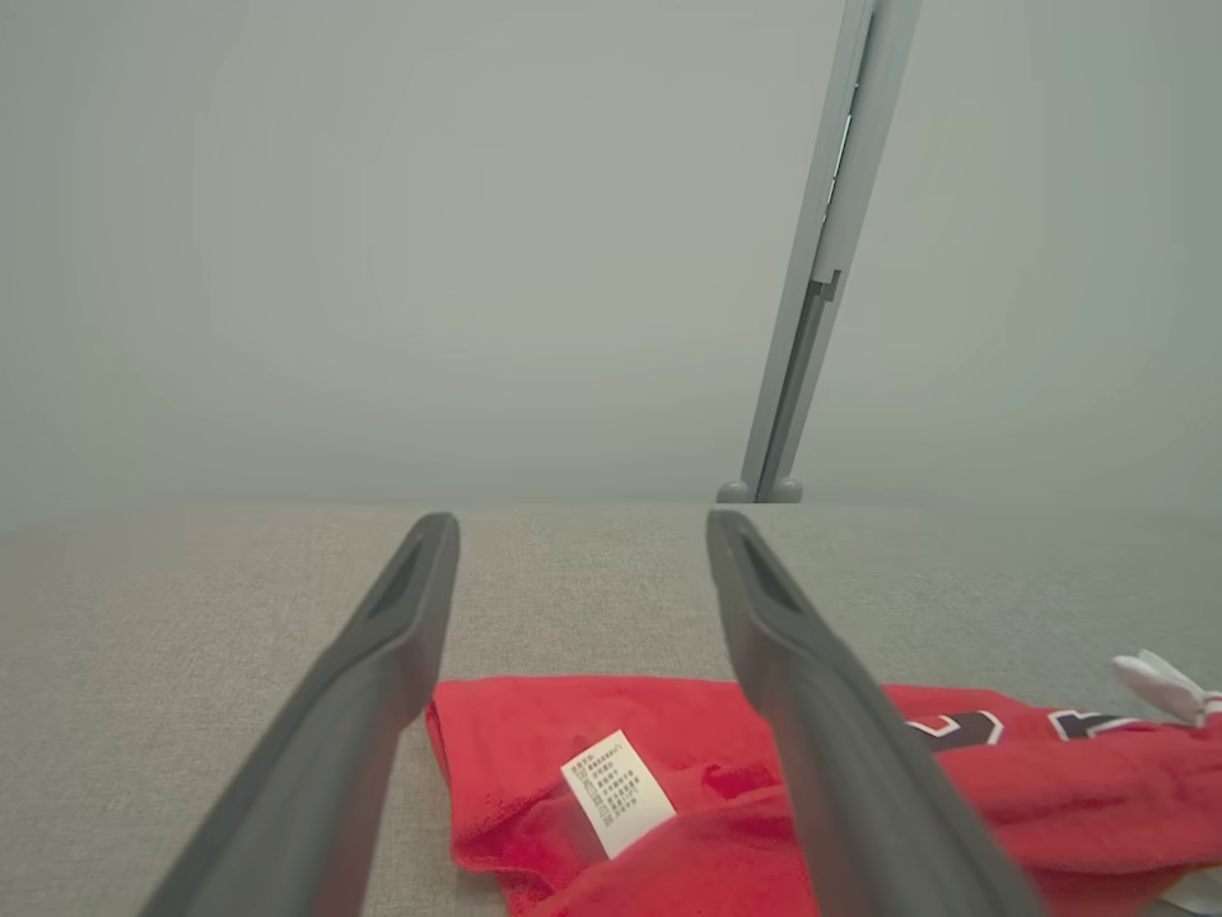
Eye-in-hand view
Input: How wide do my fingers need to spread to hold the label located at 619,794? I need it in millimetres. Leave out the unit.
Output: 24
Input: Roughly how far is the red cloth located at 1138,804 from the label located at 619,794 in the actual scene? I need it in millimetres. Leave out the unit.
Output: 168
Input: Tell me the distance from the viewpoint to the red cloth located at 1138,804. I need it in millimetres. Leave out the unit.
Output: 193
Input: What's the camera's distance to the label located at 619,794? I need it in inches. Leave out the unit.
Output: 7.9
